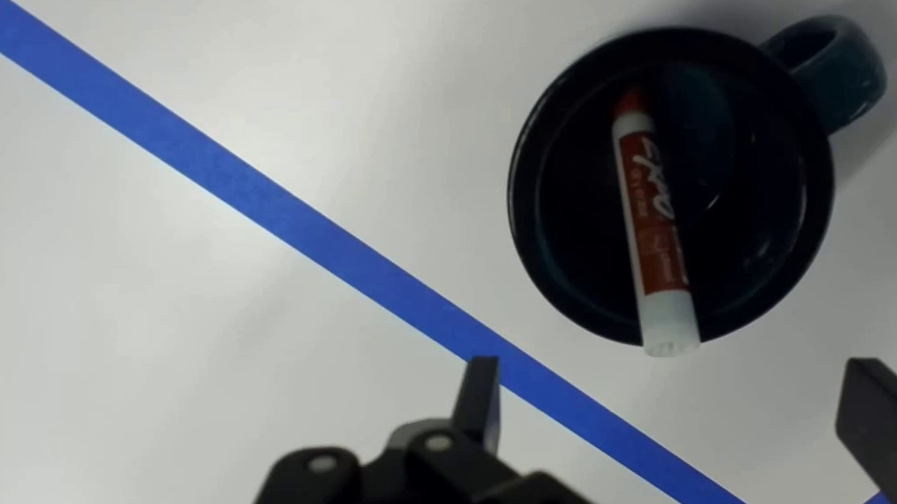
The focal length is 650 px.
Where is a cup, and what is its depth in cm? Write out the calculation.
Pixel: (753, 103)
Opposite edges: (688, 28), (711, 338)
Span in pixels = √((711 - 688)² + (338 - 28)²) = 311 px
Actual span ≈ 9.7 cm
Distance = focal length · actual span / span in pixels = 650 · 9.7 / 311 = 20.3 cm
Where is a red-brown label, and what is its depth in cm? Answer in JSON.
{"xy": [651, 202], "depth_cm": 22.5}
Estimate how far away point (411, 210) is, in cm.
30.1
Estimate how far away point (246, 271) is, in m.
0.318
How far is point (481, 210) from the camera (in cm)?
30.0
